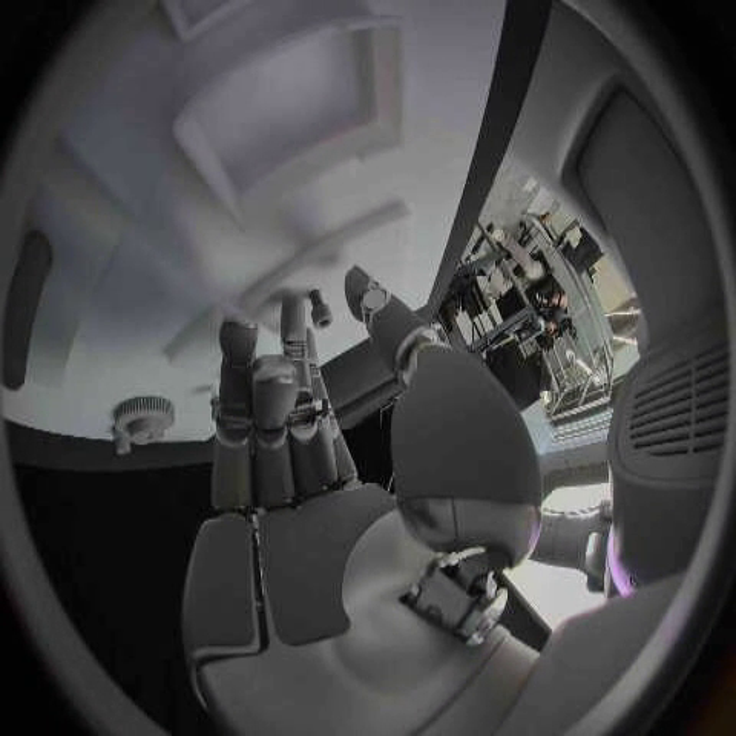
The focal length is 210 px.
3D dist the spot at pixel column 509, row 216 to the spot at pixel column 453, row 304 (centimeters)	128
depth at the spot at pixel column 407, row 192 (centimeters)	10
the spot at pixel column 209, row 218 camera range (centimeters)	6
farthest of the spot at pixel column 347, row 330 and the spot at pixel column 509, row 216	spot at pixel column 509, row 216
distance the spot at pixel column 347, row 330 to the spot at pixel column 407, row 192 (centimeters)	13
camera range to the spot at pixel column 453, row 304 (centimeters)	112
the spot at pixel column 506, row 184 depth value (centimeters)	112
